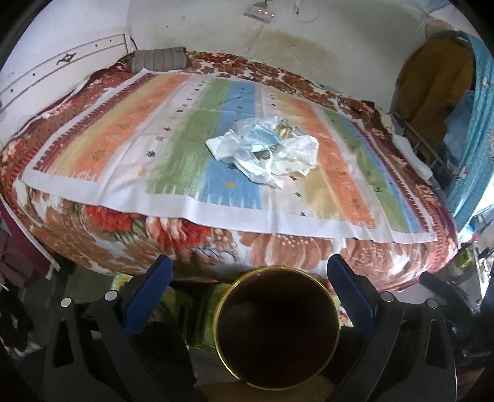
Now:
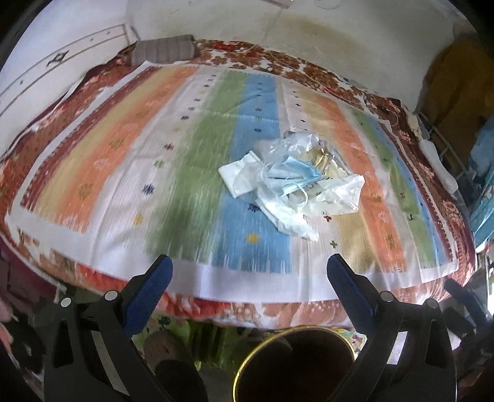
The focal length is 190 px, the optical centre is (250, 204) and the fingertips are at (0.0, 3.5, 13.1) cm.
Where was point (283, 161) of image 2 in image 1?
[252, 129]
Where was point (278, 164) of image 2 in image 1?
[249, 133]
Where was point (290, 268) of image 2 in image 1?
[260, 205]
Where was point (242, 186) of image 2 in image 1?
[223, 152]
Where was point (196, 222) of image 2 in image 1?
[187, 173]
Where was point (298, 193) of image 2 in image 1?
[265, 154]
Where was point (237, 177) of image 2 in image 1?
[219, 146]
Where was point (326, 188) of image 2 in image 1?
[286, 146]
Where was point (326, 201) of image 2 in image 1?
[288, 158]
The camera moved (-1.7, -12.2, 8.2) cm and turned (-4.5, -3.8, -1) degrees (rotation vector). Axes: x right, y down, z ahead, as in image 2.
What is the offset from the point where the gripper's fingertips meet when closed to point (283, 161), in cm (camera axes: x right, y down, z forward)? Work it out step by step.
In image 1: (252, 129)
Lens distortion: too large to triangulate
Depth by eye ≈ 28.1 cm
Right of the camera ≈ 5.1 cm
Down from the camera ≈ -6.6 cm
From the fingertips = (right, down, depth) - fingertips = (5.1, -6.6, 28.1) - (0.0, 3.5, 13.1) = (5.1, -10.1, 15.0) cm
Would the fingertips close on that exact spot? no
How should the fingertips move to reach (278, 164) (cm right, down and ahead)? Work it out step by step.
In image 1: (249, 133)
Lens distortion: too large to triangulate
Depth by eye ≈ 29.0 cm
Right of the camera ≈ 4.5 cm
Down from the camera ≈ -6.3 cm
From the fingertips = (right, down, depth) - fingertips = (4.5, -6.3, 29.0) - (0.0, 3.5, 13.1) = (4.5, -9.8, 15.9) cm
Would the fingertips close on that exact spot? no
